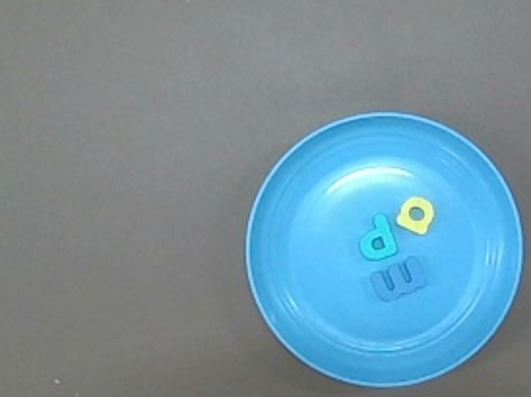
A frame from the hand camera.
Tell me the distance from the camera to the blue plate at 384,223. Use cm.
54.9 centimetres

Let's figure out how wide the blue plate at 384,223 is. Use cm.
19.6 centimetres

